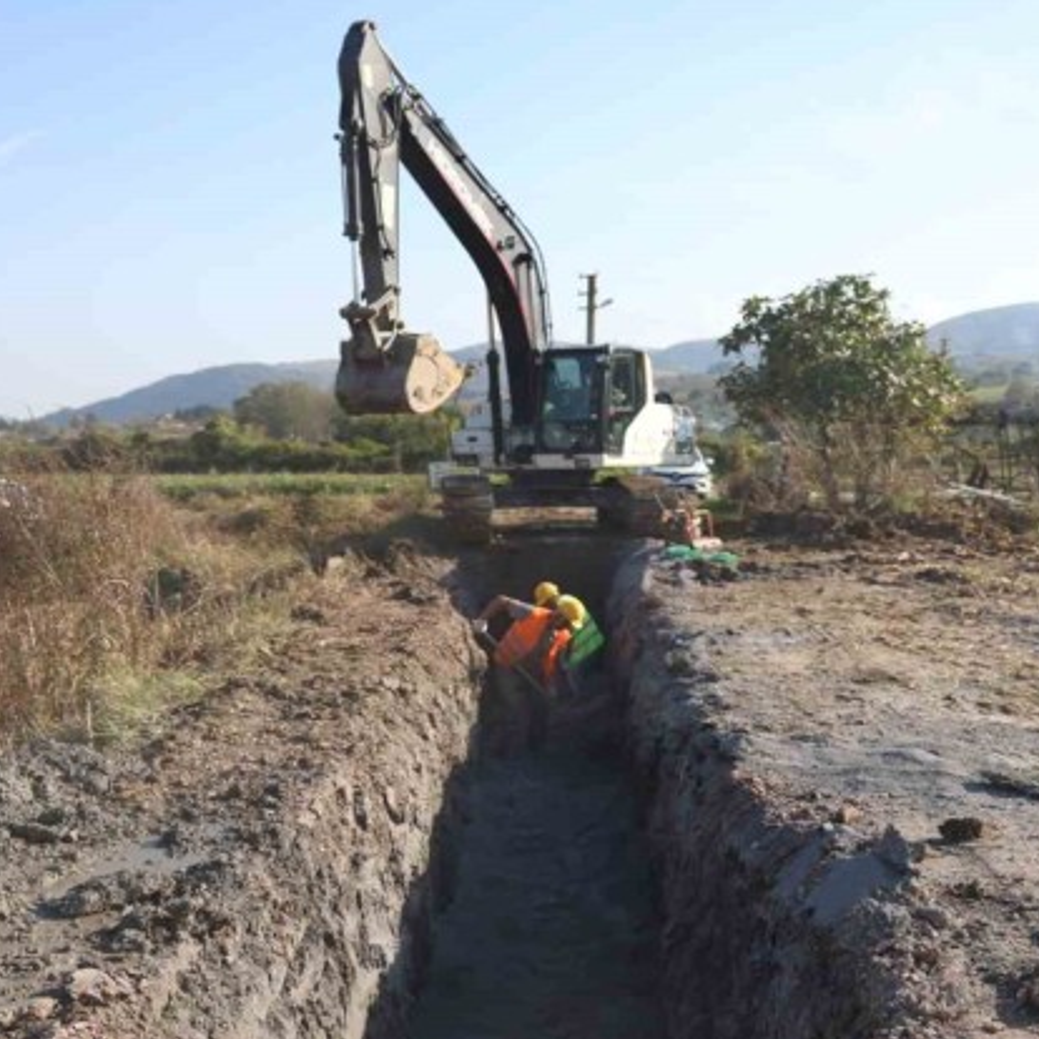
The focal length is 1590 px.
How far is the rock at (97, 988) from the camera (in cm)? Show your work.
Endpoints: (60, 986), (133, 987)
Physical size ≈ 21.1 cm
Apparent size = √((133 - 60)² + (987 - 986)²) = 73 px
Depth = focal length · physical size / apparent size = 1590 · 21.1 / 73 = 459.6 cm
